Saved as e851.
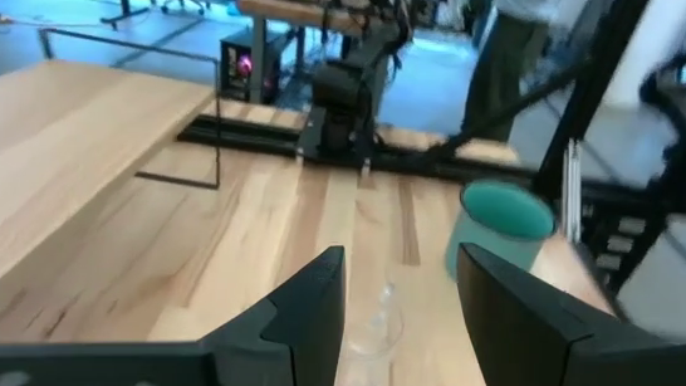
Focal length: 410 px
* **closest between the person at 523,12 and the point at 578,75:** The point at 578,75
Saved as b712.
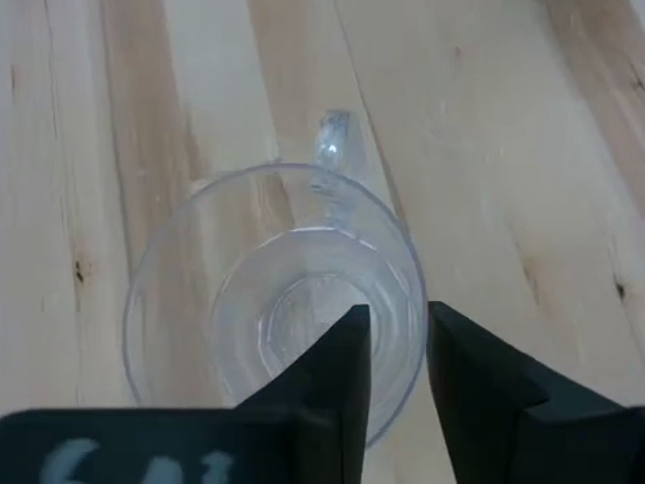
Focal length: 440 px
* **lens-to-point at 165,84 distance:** 223 mm
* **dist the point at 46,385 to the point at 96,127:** 122 mm
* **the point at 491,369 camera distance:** 68 mm
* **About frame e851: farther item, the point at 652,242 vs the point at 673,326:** The point at 673,326
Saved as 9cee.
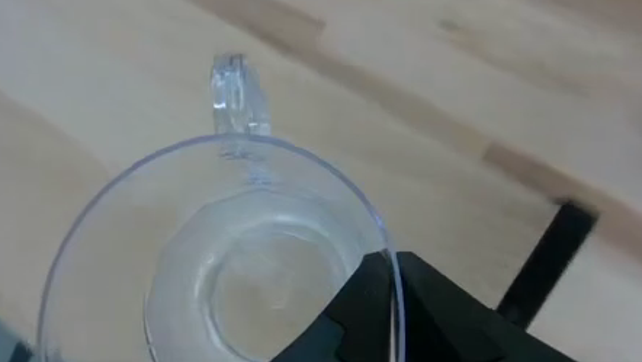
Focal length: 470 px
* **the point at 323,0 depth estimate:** 361 mm
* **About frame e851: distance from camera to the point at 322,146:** 664 mm
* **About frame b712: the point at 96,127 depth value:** 224 mm
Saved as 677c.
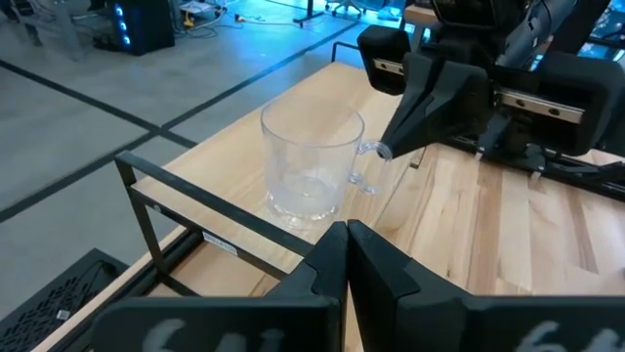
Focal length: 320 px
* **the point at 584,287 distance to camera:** 414 mm
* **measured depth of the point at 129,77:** 2595 mm
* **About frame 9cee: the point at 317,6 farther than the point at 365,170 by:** 165 mm
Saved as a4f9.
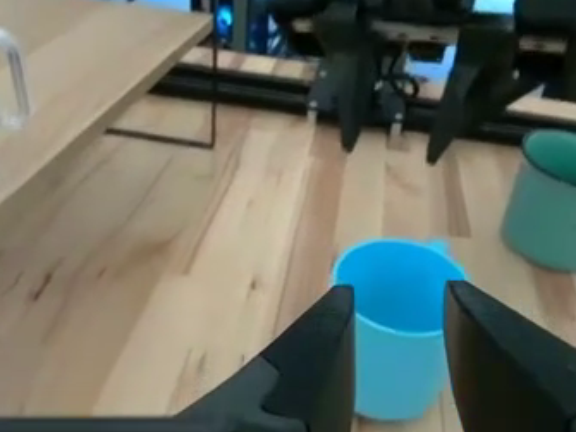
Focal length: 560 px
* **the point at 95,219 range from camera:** 508 mm
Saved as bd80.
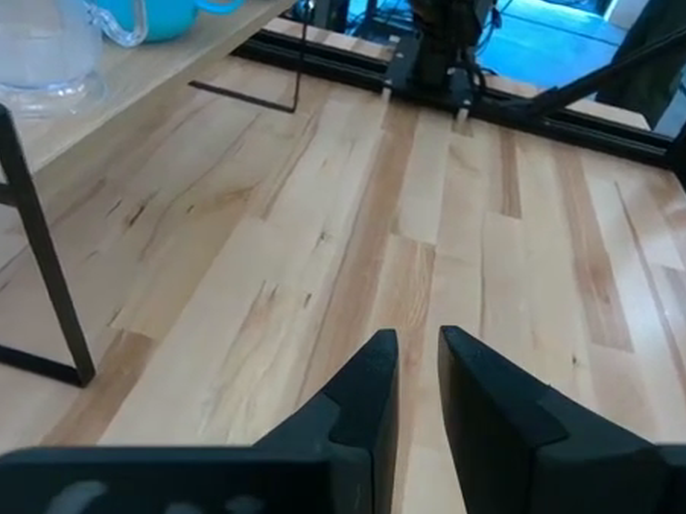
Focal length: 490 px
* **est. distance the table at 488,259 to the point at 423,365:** 150 mm
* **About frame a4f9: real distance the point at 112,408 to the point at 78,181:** 268 mm
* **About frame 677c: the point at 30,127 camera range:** 1950 mm
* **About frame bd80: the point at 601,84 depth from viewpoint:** 609 mm
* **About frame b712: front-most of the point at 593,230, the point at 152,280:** The point at 593,230
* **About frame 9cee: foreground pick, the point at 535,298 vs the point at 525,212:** The point at 535,298
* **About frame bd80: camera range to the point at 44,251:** 232 mm
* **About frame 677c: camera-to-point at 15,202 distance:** 1486 mm
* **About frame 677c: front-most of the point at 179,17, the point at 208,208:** The point at 208,208
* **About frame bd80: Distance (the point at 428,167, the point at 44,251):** 413 mm
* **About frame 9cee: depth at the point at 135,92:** 238 mm
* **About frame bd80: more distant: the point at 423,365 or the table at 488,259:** The table at 488,259
